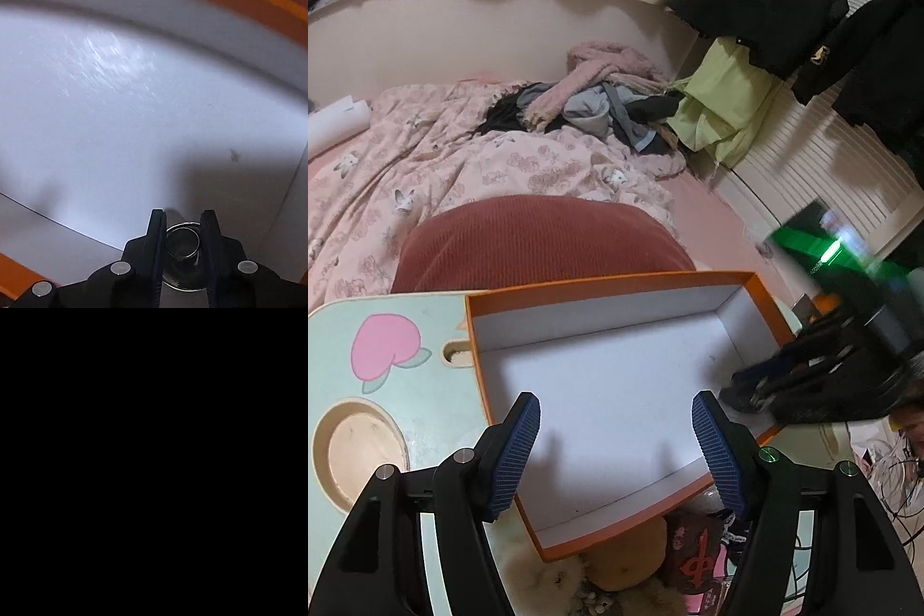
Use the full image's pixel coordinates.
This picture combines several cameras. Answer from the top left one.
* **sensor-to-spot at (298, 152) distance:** 12.4 centimeters
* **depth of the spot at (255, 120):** 12.3 centimeters
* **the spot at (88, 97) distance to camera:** 13.4 centimeters
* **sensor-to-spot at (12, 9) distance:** 13.1 centimeters
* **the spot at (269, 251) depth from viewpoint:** 12.7 centimeters
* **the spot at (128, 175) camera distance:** 13.7 centimeters
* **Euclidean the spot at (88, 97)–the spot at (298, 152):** 11.7 centimeters
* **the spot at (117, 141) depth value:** 13.6 centimeters
